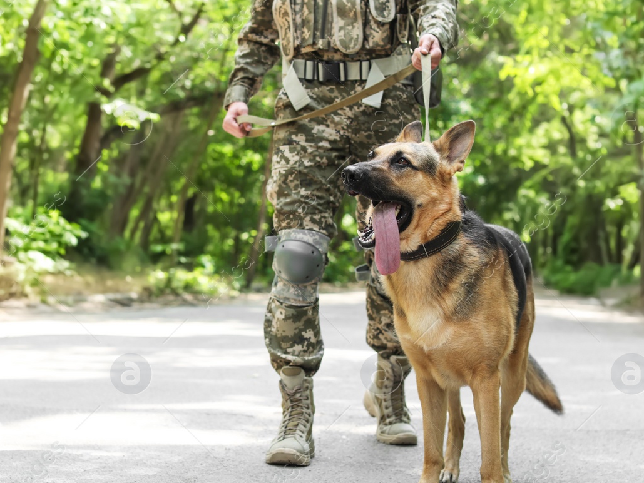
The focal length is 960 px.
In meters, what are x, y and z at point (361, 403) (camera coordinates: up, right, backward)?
(-1.07, 0.26, -6.40)

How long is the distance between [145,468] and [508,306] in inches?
69.1

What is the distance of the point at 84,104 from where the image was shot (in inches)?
740

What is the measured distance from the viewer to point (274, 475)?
14.0 feet

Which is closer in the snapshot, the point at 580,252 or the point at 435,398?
the point at 435,398

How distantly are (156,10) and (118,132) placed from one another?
195 inches

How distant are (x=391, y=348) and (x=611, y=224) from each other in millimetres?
26746

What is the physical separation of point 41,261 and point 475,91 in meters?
16.1

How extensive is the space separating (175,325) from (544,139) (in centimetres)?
1877

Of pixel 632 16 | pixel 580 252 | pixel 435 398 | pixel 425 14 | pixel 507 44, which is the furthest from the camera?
pixel 580 252

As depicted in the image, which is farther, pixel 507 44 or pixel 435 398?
pixel 507 44

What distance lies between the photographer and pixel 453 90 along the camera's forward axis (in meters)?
24.8

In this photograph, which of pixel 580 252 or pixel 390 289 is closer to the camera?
pixel 390 289

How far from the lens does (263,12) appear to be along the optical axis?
5200 mm

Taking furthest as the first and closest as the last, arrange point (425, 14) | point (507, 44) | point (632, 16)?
point (507, 44) > point (632, 16) > point (425, 14)

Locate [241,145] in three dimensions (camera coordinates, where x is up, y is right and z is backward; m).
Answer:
(2.45, -2.04, -24.39)

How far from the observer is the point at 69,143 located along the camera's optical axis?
24.2 meters

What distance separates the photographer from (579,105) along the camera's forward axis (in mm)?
23485

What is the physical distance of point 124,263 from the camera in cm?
1867

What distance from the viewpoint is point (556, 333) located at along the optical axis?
12990 millimetres

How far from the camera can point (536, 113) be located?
27.0 meters

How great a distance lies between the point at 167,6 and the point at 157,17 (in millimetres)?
949

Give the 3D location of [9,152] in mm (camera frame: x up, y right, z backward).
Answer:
(1290, -4549, -13709)
